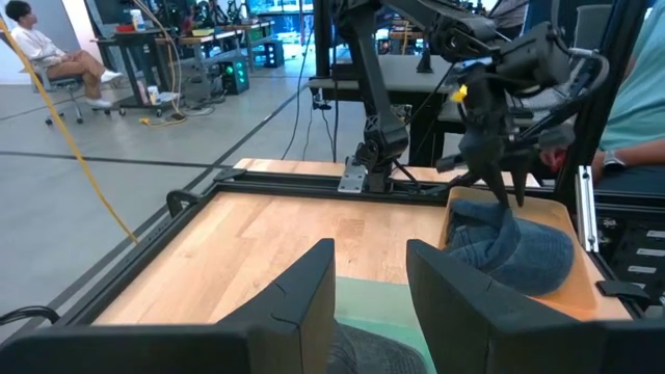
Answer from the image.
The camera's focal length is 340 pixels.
Q1. Give the depth of the surface at column 575, row 95 relative to the camera.
1) 34.4 centimeters
2) 54.4 centimeters
A1. 2)

Q2. In this picture, how far from the camera is the surface at column 247, row 209?
1) 71.1 centimeters
2) 18.4 centimeters
3) 36.2 centimeters
A2. 1)

Q3. At what distance from the camera does the surface at column 89, row 128 appear?
1) 397.1 centimeters
2) 271.1 centimeters
A3. 1)

Q4. Tell which is farther away: the surface at column 138, row 201 or the surface at column 134, row 304.
1) the surface at column 138, row 201
2) the surface at column 134, row 304
A4. 1)

Q5. Ranking the surface at column 46, row 248 and the surface at column 448, row 47 by distance from the camera, which comes out farther?
1) the surface at column 46, row 248
2) the surface at column 448, row 47
A5. 1)

Q6. how far away is the surface at column 89, row 128 from the surface at column 247, row 209
1) 1049.6 centimeters
2) 433.0 centimeters
3) 1634.2 centimeters
4) 674.1 centimeters
A6. 2)

Q7. So how far is the surface at column 448, row 47 from the surface at column 138, row 201?
1) 258.1 centimeters
2) 412.2 centimeters
A7. 1)

